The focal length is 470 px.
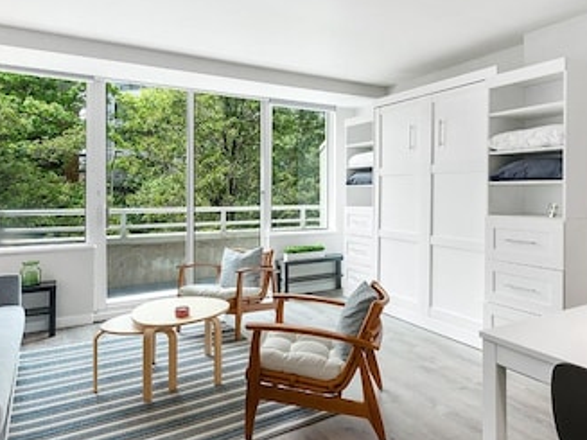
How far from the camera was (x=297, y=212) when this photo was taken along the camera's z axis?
6039mm

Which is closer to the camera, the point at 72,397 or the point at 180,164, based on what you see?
the point at 72,397

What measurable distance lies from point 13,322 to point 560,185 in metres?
3.89

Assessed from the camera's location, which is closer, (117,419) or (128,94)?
(117,419)

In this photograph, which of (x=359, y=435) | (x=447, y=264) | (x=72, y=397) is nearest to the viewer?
(x=359, y=435)

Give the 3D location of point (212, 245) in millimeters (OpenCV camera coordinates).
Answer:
(-861, 260, 5519)

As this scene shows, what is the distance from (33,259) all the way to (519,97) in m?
4.45

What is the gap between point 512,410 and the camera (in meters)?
2.72

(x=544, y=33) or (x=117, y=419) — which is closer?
(x=117, y=419)

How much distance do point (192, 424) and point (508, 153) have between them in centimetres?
281

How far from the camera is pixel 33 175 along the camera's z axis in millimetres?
4679

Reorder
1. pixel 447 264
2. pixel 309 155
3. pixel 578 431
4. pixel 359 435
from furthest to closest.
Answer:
pixel 309 155, pixel 447 264, pixel 359 435, pixel 578 431

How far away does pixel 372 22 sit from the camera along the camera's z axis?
3418 mm

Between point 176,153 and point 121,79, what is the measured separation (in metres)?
0.90

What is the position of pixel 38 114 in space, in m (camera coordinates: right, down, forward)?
(-2.32, -1.01, 4.68)

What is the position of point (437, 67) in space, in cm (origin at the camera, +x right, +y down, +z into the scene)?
(150, -158, 462)

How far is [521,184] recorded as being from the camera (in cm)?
336

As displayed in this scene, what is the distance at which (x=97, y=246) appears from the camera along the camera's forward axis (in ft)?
16.0

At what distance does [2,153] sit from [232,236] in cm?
230

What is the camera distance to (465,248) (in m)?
3.87

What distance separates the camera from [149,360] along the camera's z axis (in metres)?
3.04

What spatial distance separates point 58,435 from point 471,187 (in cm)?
322

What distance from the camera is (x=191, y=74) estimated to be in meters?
4.54
